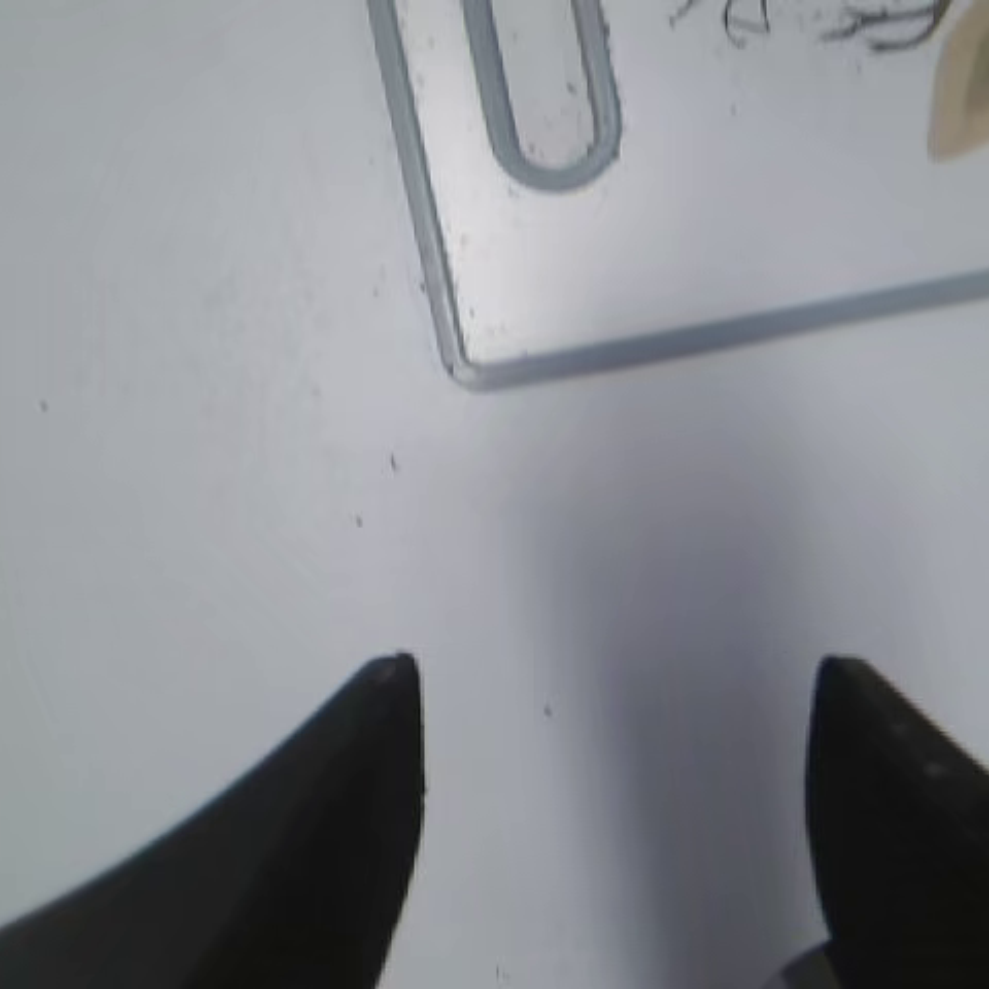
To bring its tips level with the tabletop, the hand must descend 206 millimeters.
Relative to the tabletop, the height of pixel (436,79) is 0 millimeters.
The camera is 321 millimeters above the tabletop.
